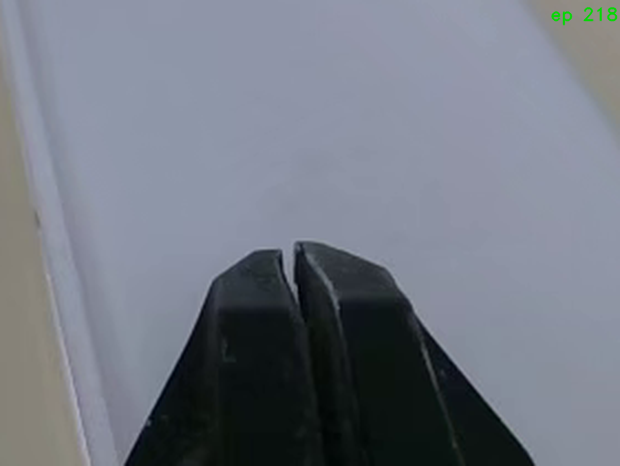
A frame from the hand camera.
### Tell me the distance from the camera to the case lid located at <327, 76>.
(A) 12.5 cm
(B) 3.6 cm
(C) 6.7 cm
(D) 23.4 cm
A

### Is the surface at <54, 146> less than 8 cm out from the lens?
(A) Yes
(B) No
B

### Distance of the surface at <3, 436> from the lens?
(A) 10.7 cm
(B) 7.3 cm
A

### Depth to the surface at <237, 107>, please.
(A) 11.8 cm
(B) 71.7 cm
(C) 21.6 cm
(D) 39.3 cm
A

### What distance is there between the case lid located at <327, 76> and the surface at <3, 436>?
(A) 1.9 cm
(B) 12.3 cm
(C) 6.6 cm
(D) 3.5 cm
C

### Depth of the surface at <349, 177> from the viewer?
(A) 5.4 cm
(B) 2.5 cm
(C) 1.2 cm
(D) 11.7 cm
D

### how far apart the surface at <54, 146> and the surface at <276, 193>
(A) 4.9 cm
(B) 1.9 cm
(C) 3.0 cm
C

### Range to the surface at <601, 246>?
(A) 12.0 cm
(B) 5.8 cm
A

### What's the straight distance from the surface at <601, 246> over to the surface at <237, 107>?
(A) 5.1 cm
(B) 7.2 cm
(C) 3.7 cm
A

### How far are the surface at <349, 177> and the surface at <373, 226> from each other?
0.7 cm

